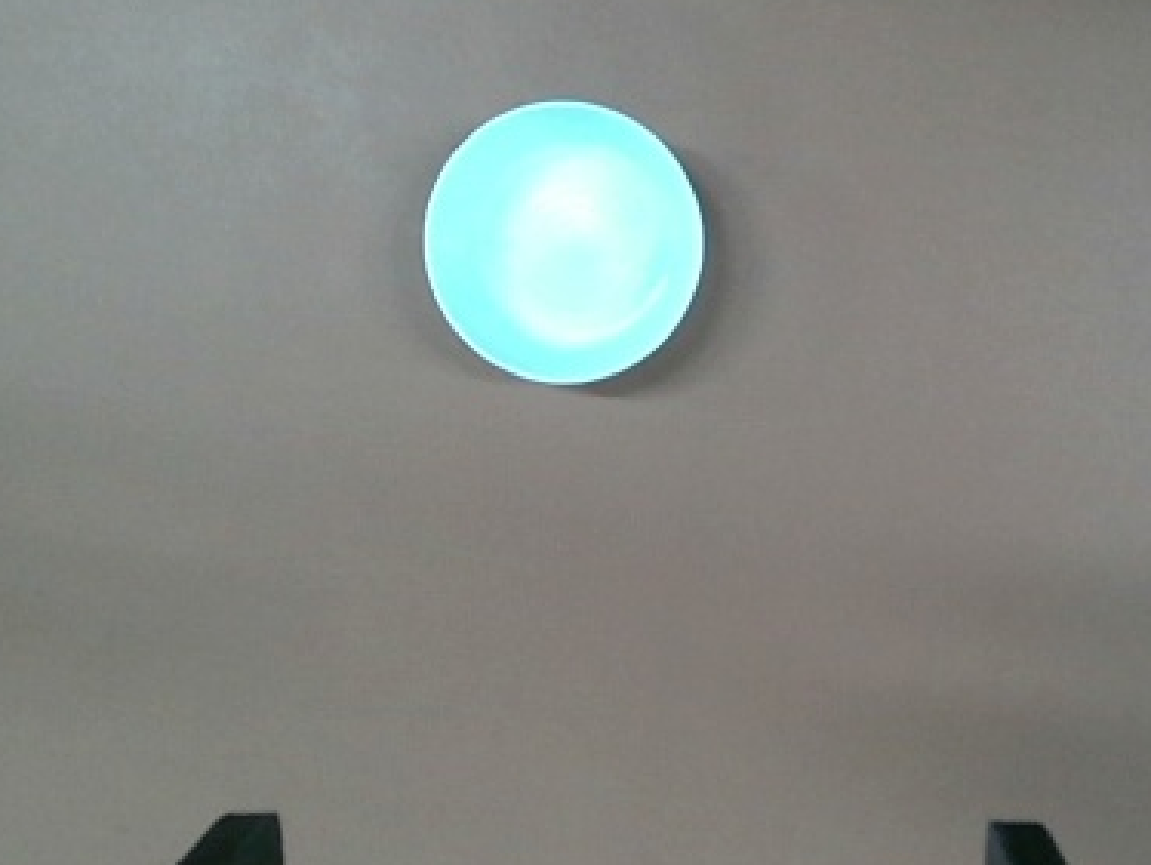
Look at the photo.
[INFO] the blue bowl seen at column 561, row 241 - width: 12.4 cm
